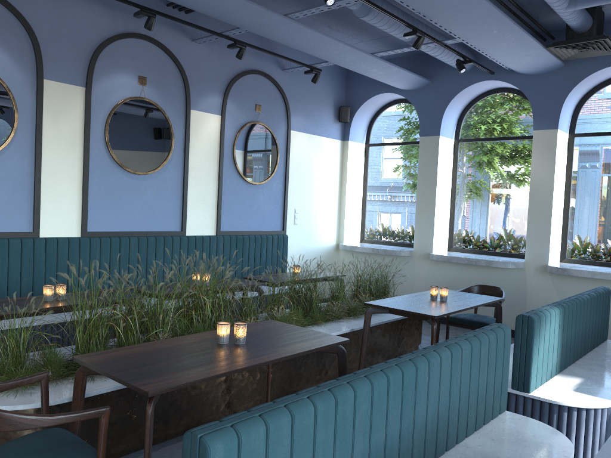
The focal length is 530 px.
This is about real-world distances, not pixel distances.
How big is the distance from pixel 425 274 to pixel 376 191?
1.81m

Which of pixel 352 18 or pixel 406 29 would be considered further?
pixel 352 18

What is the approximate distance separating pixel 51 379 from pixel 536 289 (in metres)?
5.70

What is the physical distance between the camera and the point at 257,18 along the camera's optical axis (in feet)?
17.1

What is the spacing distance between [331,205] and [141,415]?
569 cm

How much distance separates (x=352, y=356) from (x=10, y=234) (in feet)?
11.1

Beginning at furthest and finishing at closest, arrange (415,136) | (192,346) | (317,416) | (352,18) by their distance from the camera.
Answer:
(415,136) > (352,18) > (192,346) > (317,416)

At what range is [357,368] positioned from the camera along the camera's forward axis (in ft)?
16.7

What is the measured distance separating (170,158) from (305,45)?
2025mm

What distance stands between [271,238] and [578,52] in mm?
4393

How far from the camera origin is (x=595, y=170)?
671 centimetres

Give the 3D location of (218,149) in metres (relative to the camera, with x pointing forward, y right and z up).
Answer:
(6.75, -1.11, 1.01)

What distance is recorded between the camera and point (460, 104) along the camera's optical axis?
25.2ft

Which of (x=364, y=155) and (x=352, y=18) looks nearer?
(x=352, y=18)

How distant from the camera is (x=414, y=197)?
8.40 metres

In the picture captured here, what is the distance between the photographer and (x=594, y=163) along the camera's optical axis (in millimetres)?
6716

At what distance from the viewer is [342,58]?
21.0ft

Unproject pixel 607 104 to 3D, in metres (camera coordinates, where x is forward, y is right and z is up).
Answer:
(6.62, 3.78, 1.56)

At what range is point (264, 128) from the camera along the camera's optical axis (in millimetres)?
7316

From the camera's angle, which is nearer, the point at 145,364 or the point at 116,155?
the point at 145,364

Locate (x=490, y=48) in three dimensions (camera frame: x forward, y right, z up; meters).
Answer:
(5.73, 2.01, 1.96)

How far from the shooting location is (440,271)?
758cm

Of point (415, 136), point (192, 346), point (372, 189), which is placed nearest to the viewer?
point (192, 346)
